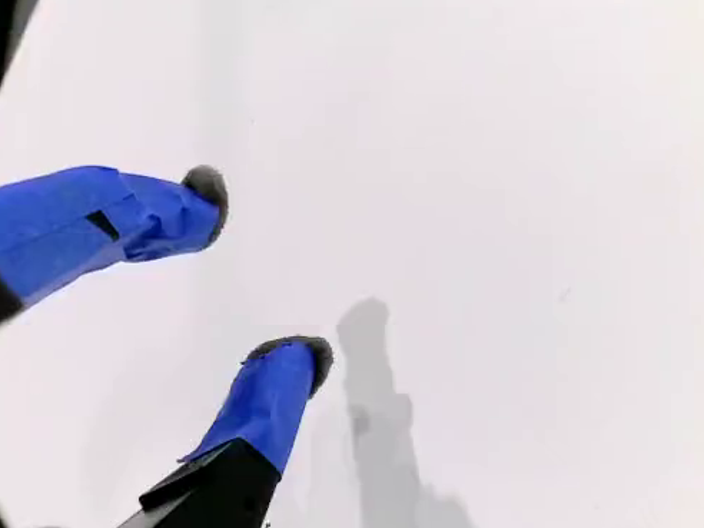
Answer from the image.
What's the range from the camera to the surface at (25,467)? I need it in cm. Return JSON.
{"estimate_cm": 33.6}
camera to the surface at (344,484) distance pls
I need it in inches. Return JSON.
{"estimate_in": 6.7}
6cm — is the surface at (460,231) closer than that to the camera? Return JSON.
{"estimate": false}
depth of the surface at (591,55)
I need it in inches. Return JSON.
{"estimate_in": 5.6}
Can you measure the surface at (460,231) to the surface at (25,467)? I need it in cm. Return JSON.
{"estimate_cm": 28.8}
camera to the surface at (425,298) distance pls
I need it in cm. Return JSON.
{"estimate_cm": 16.3}
